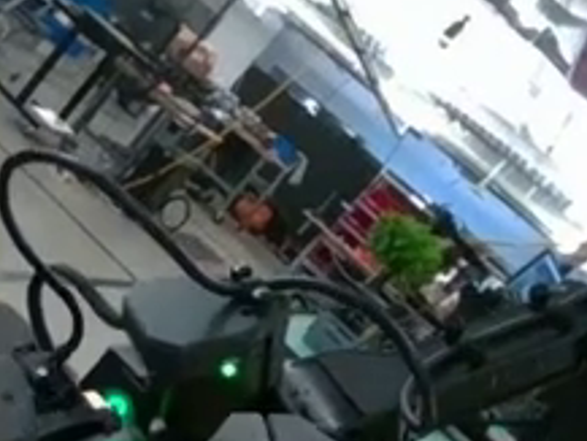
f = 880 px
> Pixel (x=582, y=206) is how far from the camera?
roughly 5.099 m
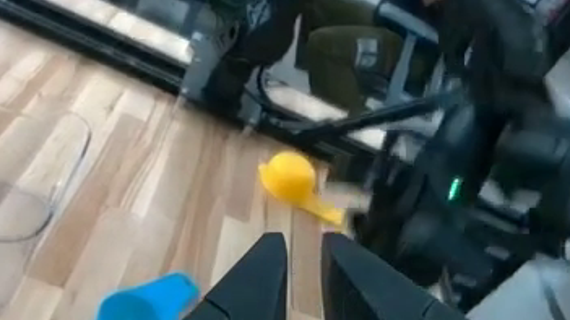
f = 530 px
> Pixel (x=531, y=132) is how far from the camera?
roughly 0.394 m
